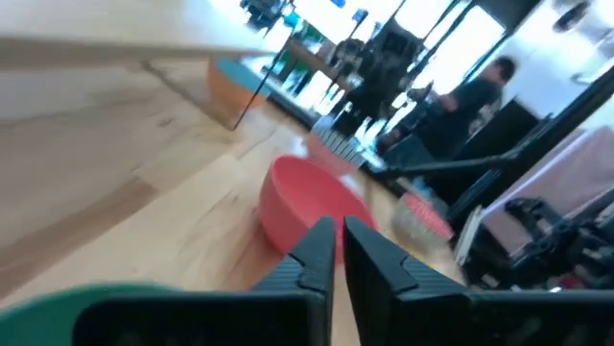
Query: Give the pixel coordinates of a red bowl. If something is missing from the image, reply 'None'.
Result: x=307, y=197
